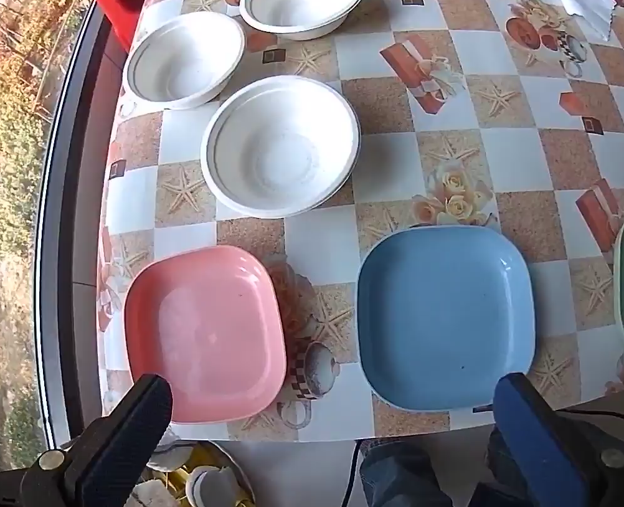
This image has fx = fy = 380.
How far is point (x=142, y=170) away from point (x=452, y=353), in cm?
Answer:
34.9 cm or so.
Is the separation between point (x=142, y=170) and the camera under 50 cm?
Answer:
yes
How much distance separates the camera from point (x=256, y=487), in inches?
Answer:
The camera is 29.7 in from point (x=256, y=487).
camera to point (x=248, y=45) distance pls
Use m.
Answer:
I'd estimate 0.391 m.
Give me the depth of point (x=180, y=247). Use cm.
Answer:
That's 35.1 cm.
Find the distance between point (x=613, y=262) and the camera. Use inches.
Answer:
The camera is 11.4 in from point (x=613, y=262).
